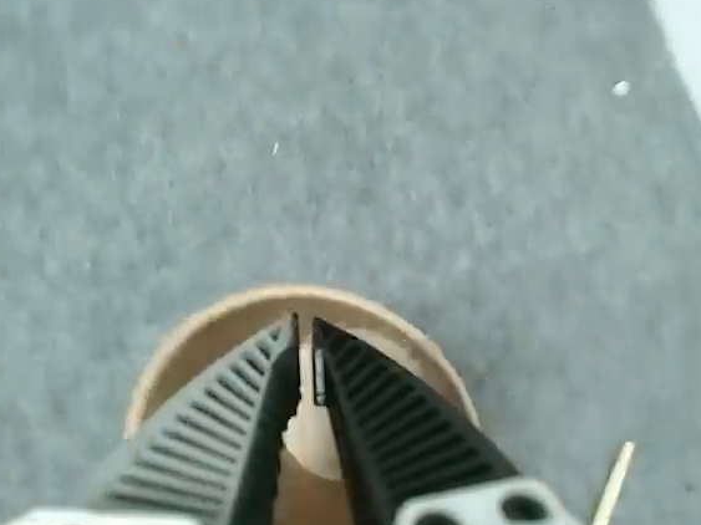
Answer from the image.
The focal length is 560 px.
**Question:** what is distance of the spot at pixel [526, 304] to the camera
Roughly is fine.
**Answer:** Maybe 0.25 m.

**Question:** What's the depth to the spot at pixel [639, 76]? Roughly is fine.
**Answer:** That's 0.29 m.

**Question:** Find the distance between the spot at pixel [639, 76] and the spot at pixel [476, 363]. Roughly is fine.
**Answer:** Roughly 0.18 m in a straight line.

**Question:** Verify: the spot at pixel [631, 190] has smaller depth from the camera than the spot at pixel [30, 296].
**Answer:** No

**Question:** Let me know how far beyond the spot at pixel [476, 363] the spot at pixel [521, 91] sits along the viewing direction. Roughly is fine.
**Answer:** It's 0.04 m deeper.

**Question:** Range to the spot at pixel [152, 480]? Roughly is fine.
**Answer:** Depth: 0.08 m.

